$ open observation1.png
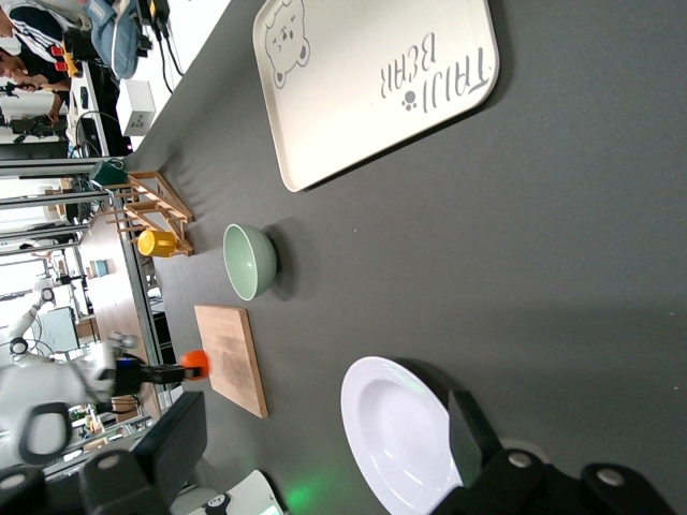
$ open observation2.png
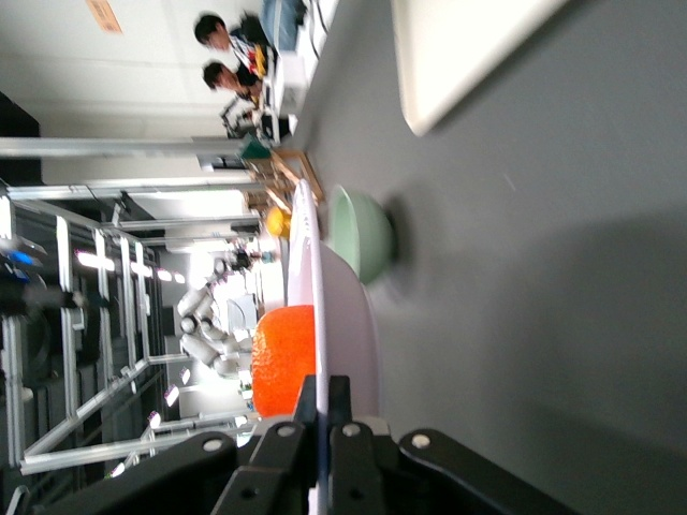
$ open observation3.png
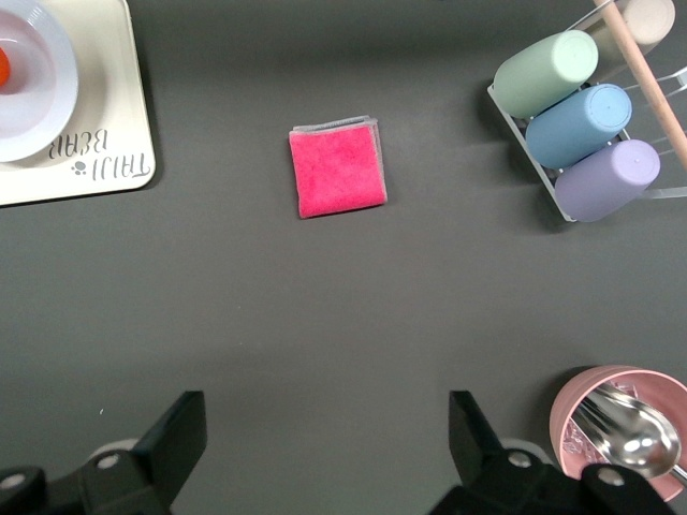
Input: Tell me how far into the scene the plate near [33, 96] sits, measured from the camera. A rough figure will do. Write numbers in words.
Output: Fifty-six centimetres
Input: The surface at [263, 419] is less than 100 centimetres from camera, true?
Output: Yes
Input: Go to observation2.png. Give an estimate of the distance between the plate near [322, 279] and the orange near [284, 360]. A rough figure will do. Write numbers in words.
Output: Five centimetres
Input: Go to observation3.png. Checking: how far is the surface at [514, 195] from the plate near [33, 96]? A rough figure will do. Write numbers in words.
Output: Sixty-eight centimetres
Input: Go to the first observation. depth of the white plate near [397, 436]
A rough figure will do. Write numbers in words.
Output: Fifty-three centimetres
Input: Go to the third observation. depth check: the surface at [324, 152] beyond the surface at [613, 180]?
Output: Yes
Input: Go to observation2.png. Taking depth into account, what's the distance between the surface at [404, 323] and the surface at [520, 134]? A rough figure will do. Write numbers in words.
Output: Twenty-seven centimetres
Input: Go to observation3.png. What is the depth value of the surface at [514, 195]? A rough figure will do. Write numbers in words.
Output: Fifty-nine centimetres
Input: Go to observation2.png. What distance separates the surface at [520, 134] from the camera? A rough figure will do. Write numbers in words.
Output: Twenty-seven centimetres
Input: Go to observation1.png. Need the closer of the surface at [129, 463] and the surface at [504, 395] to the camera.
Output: The surface at [129, 463]
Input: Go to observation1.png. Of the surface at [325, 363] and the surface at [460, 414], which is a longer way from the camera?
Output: The surface at [325, 363]
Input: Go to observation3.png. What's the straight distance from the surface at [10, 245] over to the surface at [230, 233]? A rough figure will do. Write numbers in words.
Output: Thirty-one centimetres
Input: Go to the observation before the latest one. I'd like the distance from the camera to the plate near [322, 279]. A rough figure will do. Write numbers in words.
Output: Eighteen centimetres
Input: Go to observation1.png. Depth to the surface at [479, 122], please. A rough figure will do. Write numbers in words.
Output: Thirty-seven centimetres
